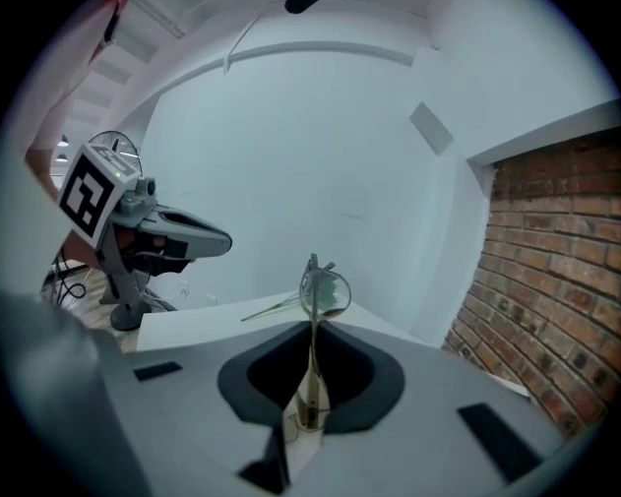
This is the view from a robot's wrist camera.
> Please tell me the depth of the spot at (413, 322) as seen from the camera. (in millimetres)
520
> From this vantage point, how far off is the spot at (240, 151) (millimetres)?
673
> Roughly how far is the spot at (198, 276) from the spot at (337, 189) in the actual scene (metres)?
1.011
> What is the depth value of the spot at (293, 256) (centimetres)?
71.4
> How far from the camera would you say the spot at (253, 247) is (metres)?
0.745
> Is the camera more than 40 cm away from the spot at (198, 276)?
yes
